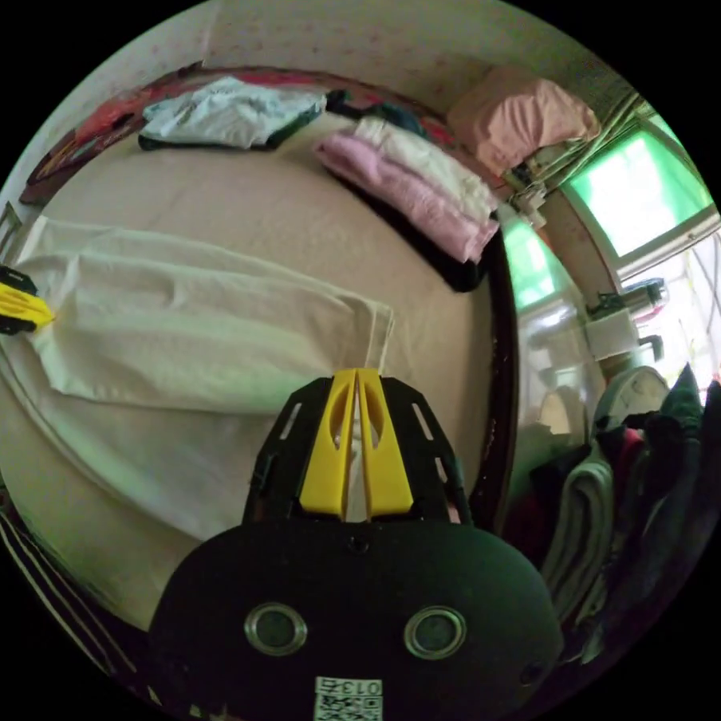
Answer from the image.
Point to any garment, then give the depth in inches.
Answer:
(194, 336), 6.2 inches
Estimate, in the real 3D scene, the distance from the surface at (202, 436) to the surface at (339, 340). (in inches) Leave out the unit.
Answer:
5.6
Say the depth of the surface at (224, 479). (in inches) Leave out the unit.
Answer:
5.4
